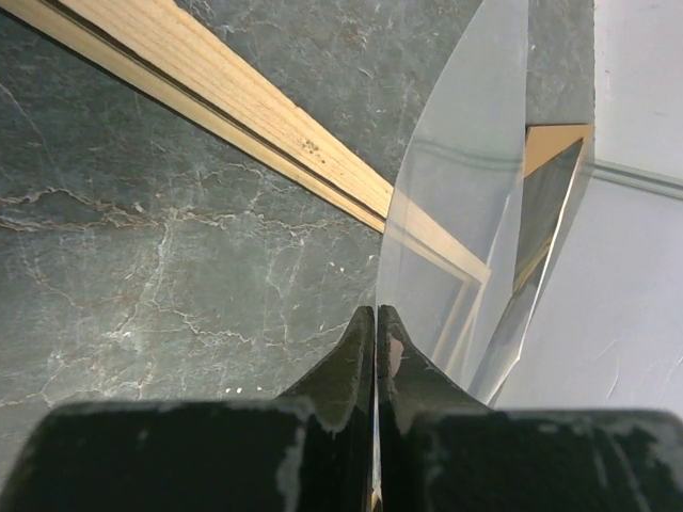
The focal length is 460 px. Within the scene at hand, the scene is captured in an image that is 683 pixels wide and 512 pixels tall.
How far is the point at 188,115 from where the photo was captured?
0.14 m

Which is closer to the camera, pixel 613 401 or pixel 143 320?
pixel 143 320

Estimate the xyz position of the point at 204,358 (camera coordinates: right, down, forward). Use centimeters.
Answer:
(-5.3, 4.0, 18.6)

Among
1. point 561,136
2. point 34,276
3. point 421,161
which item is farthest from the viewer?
point 561,136

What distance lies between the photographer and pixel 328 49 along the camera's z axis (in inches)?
7.05

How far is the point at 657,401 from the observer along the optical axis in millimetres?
714

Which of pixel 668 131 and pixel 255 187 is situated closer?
pixel 255 187

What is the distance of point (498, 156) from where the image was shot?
365 mm

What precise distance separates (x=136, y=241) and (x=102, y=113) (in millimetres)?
38

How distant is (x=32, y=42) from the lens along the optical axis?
0.11 metres

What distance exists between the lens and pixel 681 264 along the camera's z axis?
739mm

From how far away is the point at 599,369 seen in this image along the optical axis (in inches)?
30.16

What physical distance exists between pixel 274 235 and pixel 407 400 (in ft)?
0.42

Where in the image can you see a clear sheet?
[461, 204]

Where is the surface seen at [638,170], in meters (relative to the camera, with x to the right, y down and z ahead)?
(0.532, -0.154, 0.777)

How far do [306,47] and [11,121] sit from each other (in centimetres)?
9.8

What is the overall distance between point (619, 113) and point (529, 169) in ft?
1.09

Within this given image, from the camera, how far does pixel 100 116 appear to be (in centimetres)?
12.5
